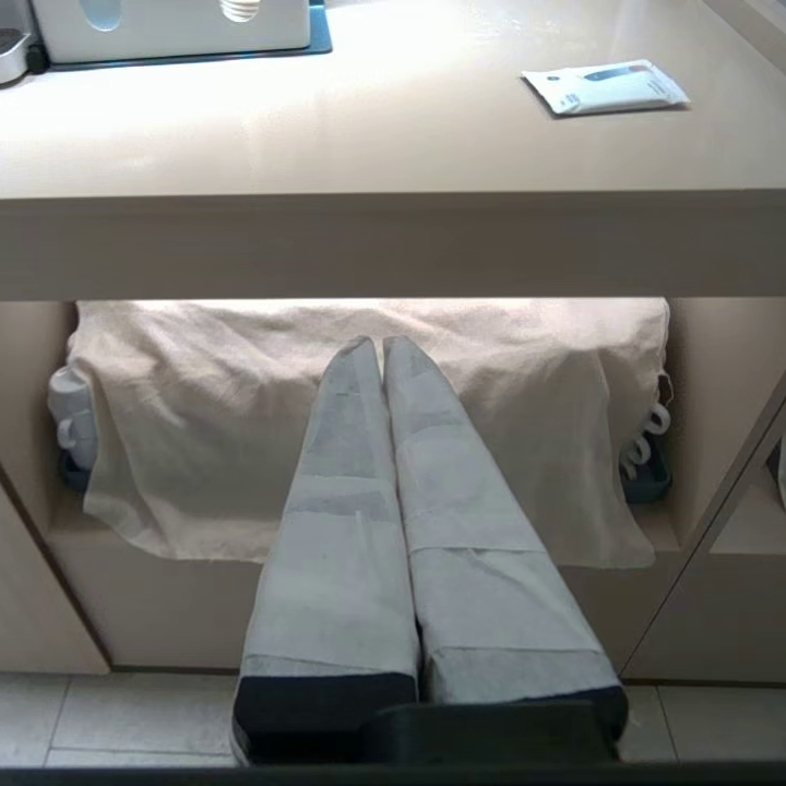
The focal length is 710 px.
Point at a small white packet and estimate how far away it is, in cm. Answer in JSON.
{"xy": [605, 87], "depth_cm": 64.5}
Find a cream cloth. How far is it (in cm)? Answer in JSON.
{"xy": [231, 436], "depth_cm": 89.9}
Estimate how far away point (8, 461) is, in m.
0.82
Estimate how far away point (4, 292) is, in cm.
62.6
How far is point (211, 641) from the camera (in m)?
1.10
